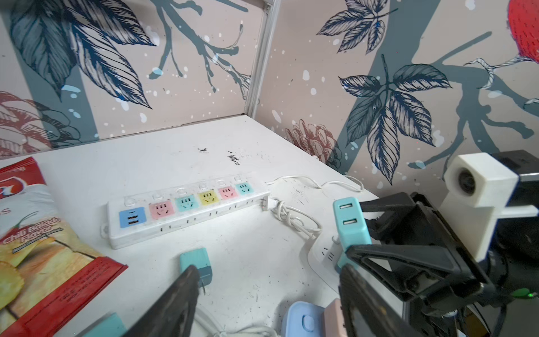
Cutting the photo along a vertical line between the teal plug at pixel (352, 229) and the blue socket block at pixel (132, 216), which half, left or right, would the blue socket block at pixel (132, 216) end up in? left
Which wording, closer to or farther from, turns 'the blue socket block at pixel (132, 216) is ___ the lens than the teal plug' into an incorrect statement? closer to
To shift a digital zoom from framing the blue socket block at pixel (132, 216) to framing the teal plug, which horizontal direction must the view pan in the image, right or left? right
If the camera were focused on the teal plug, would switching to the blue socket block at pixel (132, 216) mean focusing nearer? no
